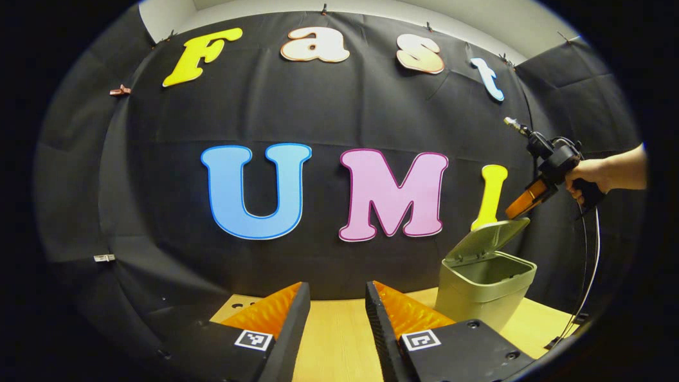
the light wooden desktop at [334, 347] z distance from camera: 0.39 m
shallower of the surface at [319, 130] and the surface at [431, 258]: The surface at [319, 130]
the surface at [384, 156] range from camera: 0.57 m
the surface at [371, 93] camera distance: 0.56 m
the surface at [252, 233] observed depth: 0.53 m
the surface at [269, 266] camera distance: 0.56 m
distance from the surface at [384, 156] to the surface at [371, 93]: 0.23 m
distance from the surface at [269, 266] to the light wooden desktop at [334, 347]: 0.34 m
